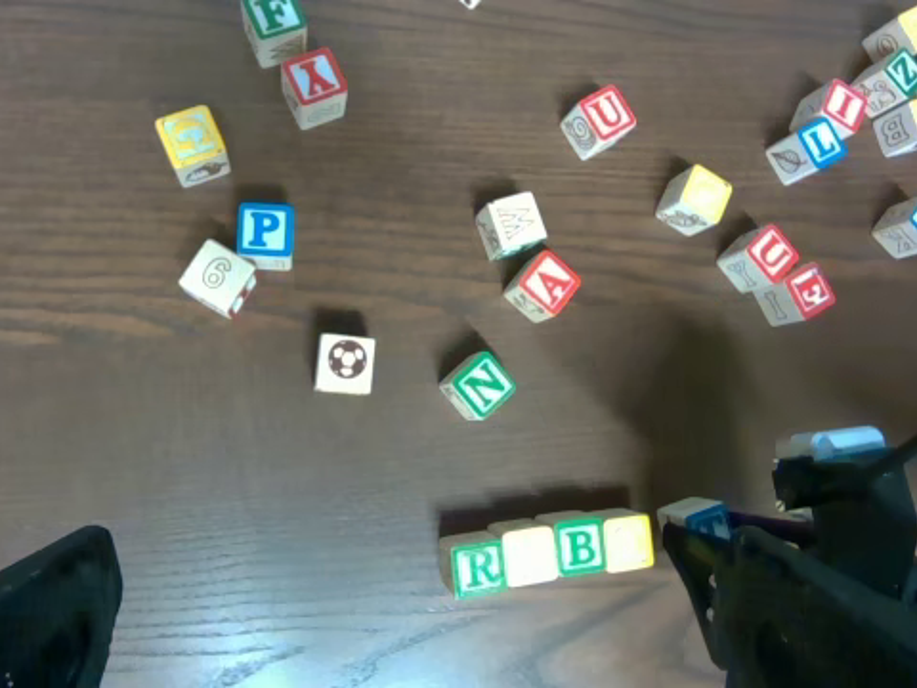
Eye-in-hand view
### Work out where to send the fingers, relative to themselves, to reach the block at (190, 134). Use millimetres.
122 millimeters to the left; 26 millimeters up; 284 millimeters forward

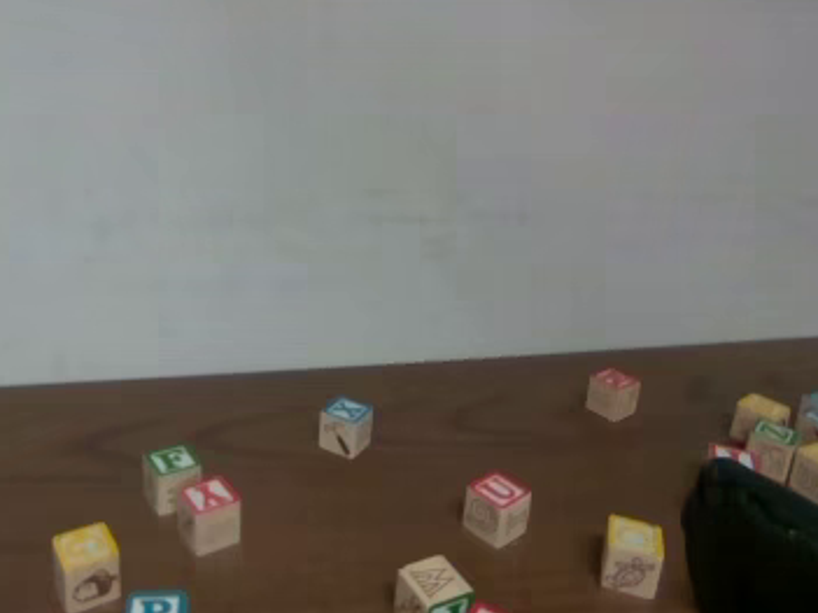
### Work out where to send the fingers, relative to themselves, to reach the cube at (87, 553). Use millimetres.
123 millimeters to the left; 264 millimeters down; 221 millimeters forward

